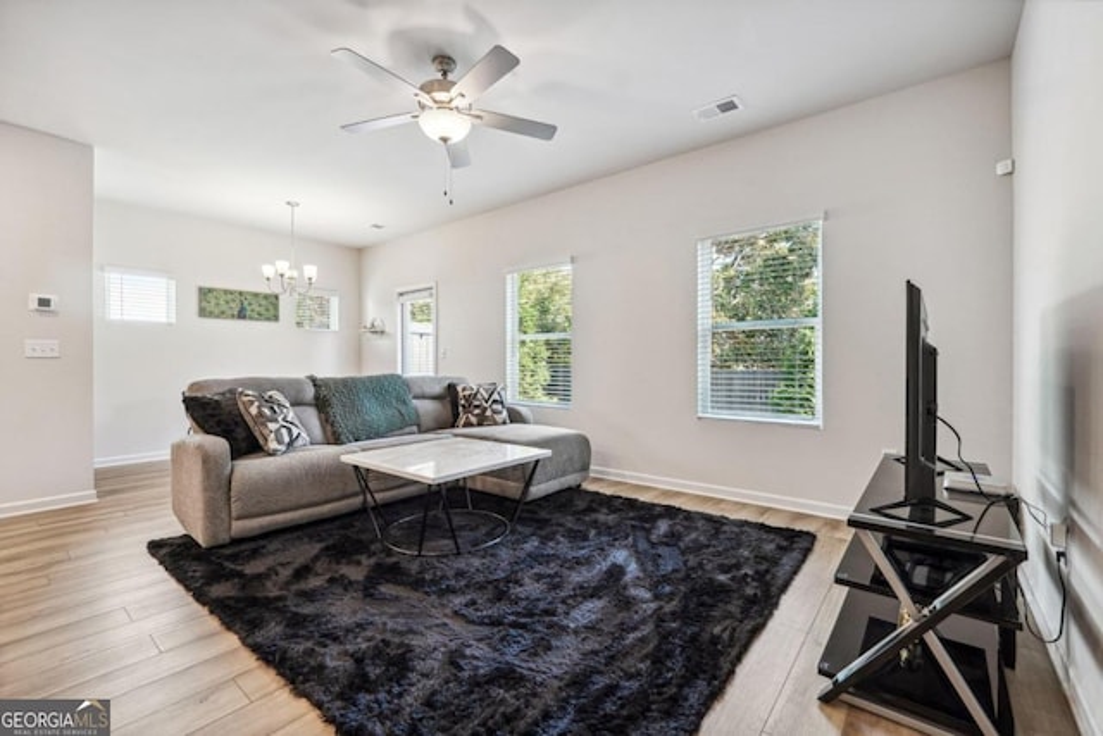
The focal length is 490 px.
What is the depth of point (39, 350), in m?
3.50
